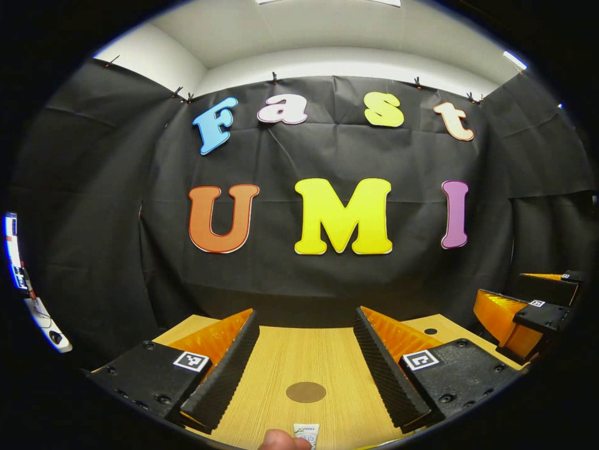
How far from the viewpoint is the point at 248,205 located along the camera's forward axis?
68.2 centimetres

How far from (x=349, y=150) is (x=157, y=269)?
36.41 inches

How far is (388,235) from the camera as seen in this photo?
64.8cm

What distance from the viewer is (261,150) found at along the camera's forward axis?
69.9cm

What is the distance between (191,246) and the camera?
67.4 centimetres

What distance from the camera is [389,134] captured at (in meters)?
0.688

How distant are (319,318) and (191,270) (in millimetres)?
518

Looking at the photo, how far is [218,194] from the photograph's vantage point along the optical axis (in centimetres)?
68.9

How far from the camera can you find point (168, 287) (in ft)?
2.161

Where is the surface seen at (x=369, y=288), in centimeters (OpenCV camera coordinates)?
(24.5, 25.3, 63.8)

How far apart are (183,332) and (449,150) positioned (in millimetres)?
1316

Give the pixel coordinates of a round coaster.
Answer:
[306, 392]

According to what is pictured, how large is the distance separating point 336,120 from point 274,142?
0.270m

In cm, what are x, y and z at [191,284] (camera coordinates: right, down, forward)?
(-42.0, 25.6, 66.2)

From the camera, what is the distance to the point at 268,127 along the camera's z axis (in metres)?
0.707

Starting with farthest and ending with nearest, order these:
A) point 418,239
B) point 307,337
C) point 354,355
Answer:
point 418,239 > point 307,337 > point 354,355

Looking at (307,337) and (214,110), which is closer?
(307,337)

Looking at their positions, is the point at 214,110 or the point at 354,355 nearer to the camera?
the point at 354,355
